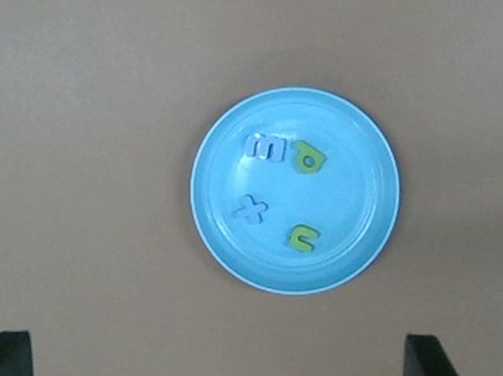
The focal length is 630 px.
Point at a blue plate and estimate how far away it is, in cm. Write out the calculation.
Location: (220, 223)
Endpoints: (191, 191), (399, 191)
Span in pixels = 399 - 191 = 208 px
Actual span ≈ 20.0 cm
Depth = focal length · actual span / span in pixels = 630 · 20.0 / 208 = 60.6 cm
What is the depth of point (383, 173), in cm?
60.9
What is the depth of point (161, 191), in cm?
63.3
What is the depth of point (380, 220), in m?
0.610
